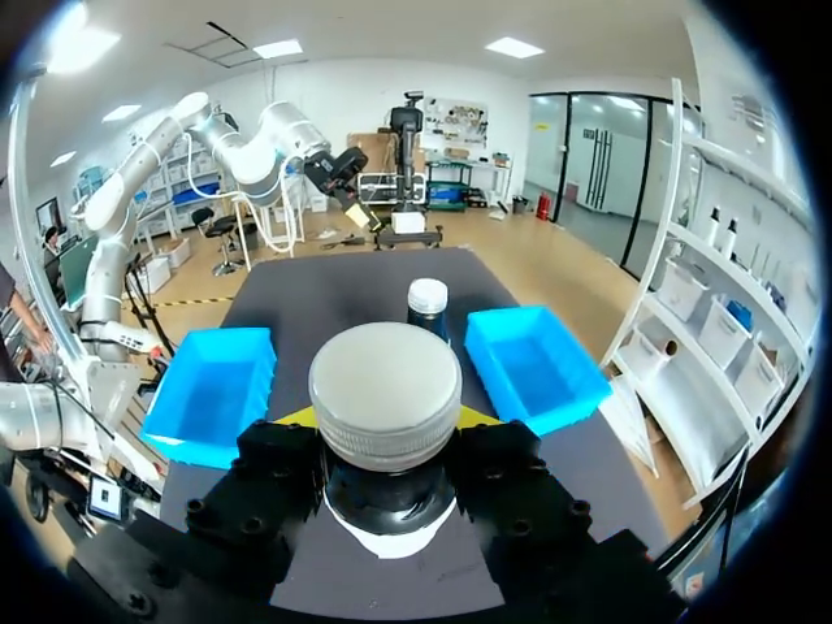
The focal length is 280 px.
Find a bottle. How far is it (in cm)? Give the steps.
Position in the image: (429, 293)
Endpoints: (408, 312), (444, 311)
Apparent span = sqrt((444 - 408)**2 + (312 - 311)**2) = 36 px
Actual span ~ 3.7 cm
Distance = focal length * actual span / apparent span = 280 * 3.7 / 36 = 28.8 cm
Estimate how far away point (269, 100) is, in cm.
294.4
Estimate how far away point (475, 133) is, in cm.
385.8
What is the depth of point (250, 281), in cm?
66.1
